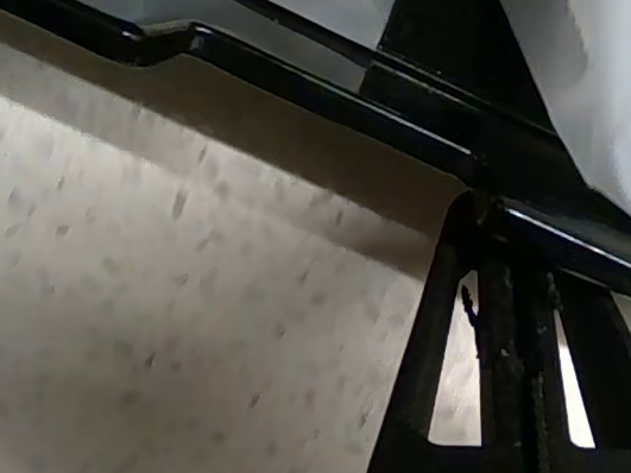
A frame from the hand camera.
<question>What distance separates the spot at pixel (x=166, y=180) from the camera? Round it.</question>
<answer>Estimated at 16 cm.</answer>
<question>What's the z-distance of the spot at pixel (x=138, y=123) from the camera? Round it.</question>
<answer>I'd estimate 16 cm.</answer>
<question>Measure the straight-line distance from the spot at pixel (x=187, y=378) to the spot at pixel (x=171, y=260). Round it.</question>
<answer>That's roughly 3 cm.</answer>
